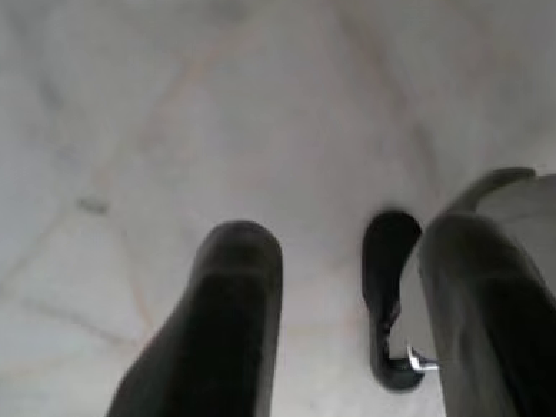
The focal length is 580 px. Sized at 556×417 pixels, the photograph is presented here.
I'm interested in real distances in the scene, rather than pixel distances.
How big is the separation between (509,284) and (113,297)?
0.601 metres

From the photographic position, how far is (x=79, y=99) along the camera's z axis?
0.623 meters

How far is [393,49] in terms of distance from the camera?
1.968 feet

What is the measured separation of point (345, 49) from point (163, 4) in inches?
7.68

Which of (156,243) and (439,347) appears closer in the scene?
(439,347)

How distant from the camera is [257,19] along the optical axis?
606mm

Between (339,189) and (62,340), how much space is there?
34.1 cm

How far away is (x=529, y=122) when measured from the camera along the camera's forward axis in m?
0.598

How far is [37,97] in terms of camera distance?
2.054 ft

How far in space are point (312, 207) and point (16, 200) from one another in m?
0.316

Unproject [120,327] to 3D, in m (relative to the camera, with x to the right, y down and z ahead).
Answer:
(-0.169, 0.129, 0.633)

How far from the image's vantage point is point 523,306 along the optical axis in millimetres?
70

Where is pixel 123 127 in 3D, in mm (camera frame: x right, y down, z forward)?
(-162, -85, 621)

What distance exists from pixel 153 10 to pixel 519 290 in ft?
1.981

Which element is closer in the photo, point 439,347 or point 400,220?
point 439,347

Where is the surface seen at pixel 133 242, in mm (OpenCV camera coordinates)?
(-153, 36, 628)

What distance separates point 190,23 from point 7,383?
0.436 metres

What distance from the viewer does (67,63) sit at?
2.040 ft

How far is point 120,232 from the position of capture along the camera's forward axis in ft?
2.060

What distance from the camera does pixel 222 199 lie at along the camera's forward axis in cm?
61.9
